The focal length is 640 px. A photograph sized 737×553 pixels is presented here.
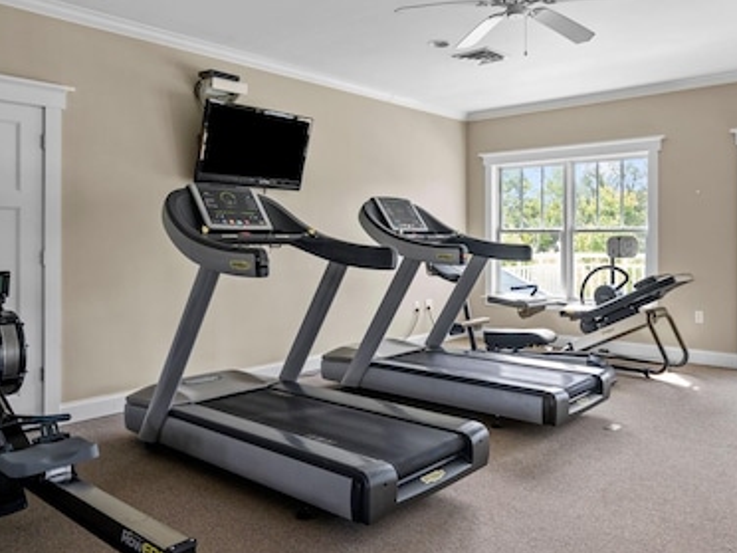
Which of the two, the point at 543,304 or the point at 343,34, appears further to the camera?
the point at 543,304

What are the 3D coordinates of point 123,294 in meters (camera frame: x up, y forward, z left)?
(-0.11, 4.62, 1.67)

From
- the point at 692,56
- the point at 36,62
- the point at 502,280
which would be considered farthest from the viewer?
the point at 502,280

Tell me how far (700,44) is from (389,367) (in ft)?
11.2

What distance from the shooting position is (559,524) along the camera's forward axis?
278cm

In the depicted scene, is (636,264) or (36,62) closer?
(36,62)

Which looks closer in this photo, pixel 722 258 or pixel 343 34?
pixel 343 34

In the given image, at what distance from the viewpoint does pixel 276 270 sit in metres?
5.55

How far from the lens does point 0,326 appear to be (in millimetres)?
3117

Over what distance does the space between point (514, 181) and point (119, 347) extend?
4583mm

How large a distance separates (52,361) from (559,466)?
10.3 ft

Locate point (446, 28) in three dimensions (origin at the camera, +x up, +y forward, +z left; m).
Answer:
(1.75, 4.40, -0.56)

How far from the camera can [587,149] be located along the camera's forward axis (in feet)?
21.1

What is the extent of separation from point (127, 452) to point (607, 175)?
16.6ft

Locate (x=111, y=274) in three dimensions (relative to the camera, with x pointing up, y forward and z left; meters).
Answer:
(0.03, 4.55, 1.73)

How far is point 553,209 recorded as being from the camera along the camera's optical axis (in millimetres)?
6942

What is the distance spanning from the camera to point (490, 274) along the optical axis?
7477 mm

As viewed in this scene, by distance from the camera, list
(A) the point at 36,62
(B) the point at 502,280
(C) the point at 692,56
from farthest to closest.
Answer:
(B) the point at 502,280
(C) the point at 692,56
(A) the point at 36,62

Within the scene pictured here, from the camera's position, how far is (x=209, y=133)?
4787 mm

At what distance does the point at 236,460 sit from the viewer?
10.5 ft

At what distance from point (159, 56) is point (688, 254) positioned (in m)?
4.85

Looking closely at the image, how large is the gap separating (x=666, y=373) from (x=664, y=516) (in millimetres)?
2946

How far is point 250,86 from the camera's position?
5252mm
